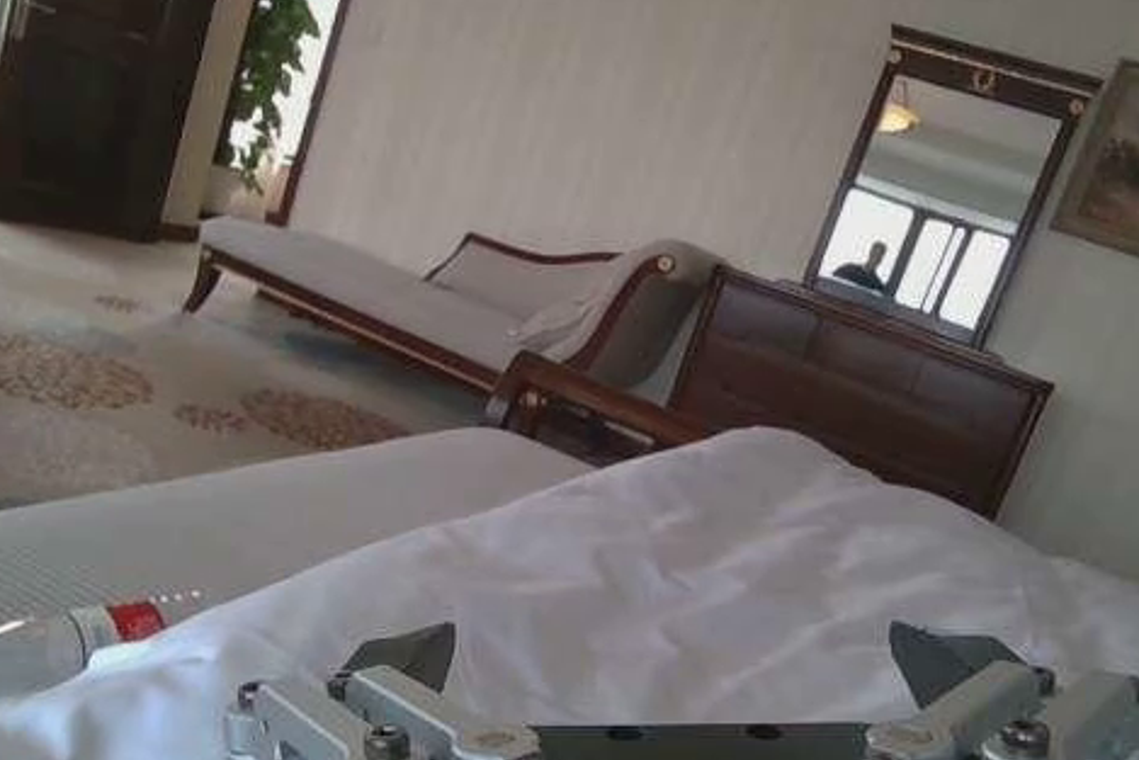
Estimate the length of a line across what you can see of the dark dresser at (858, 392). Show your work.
Real size ~ 112.2 cm
Edge pixels: (695, 334), (1022, 450)
Size in pixels = sqrt((1022 - 695)**2 + (450 - 334)**2) = 347 px
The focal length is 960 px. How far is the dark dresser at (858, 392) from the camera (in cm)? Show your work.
Distance from the camera = focal length * real size / size in pixels = 960 * 112.2 / 347 = 310.4 cm
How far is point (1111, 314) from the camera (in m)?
3.314
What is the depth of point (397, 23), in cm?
411.0
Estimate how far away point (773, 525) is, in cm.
108.9
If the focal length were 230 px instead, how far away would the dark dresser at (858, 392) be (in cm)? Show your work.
Distance from the camera = focal length * real size / size in pixels = 230 * 112.2 / 347 = 74.4 cm
